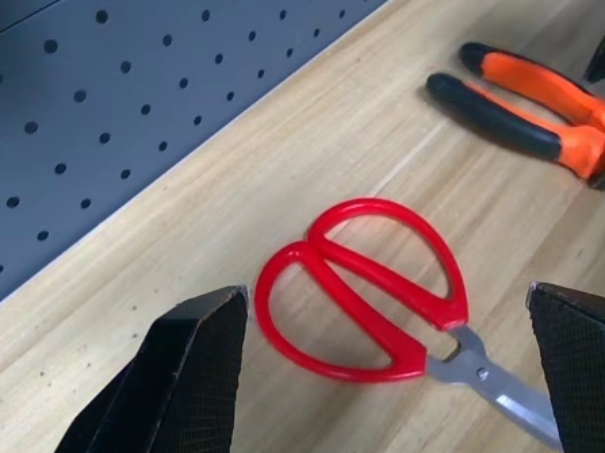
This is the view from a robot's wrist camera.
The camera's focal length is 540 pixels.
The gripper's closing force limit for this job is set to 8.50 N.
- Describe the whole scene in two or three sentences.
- A pair of scissors with red looped handles lies on a light wooden surface, with an orange-and-black handled tool near the upper right. A dark grey-blue panel full of small holes runs along the upper left. Two black gripper fingers show at the lower left and right edges.
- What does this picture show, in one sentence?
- It shows red-handled scissors and an orange-and-black handled tool on a wooden work surface beside a perforated panel, seen between two black gripper fingers.
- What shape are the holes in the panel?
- Small and round
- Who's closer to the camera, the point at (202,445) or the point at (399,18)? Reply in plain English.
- Comparing the point at (202,445) and the point at (399,18), the smaller distance from the camera belongs to the point at (202,445).
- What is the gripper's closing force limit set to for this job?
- The closing force limit is set to 8.50 N.
